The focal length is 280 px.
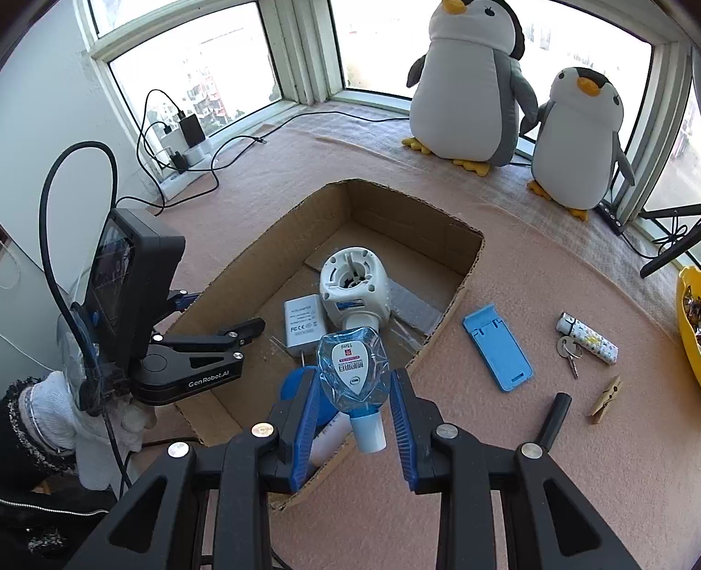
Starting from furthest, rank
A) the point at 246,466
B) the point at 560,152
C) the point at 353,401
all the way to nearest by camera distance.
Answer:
the point at 560,152 > the point at 353,401 > the point at 246,466

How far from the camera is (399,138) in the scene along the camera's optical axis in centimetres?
45.5

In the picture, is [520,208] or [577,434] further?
[520,208]

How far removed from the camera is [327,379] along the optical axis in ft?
0.378

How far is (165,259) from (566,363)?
1.054 ft

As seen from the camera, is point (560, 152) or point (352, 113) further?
point (352, 113)

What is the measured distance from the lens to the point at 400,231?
0.952ft

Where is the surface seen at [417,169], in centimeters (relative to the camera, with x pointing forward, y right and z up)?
(38.5, 9.8, 17.1)

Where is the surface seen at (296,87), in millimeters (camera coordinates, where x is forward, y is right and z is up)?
(579, -134, 498)

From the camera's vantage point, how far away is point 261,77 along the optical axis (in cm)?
53.4

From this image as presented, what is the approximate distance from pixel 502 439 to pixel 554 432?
0.148 ft

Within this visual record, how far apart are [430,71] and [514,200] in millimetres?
221

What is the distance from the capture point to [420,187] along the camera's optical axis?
14.12 inches

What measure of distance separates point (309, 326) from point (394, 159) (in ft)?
1.003

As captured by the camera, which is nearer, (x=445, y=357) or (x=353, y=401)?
(x=353, y=401)

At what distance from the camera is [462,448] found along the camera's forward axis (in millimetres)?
65

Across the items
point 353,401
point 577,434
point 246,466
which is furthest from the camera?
point 577,434

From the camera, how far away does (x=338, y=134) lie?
0.486 metres

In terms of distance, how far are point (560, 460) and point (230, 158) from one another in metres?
0.671

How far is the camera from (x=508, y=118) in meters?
0.301

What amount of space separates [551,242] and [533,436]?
22.7 centimetres

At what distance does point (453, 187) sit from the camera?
35.2cm

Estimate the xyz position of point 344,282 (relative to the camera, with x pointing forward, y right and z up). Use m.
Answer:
(0.238, -0.005, 0.002)
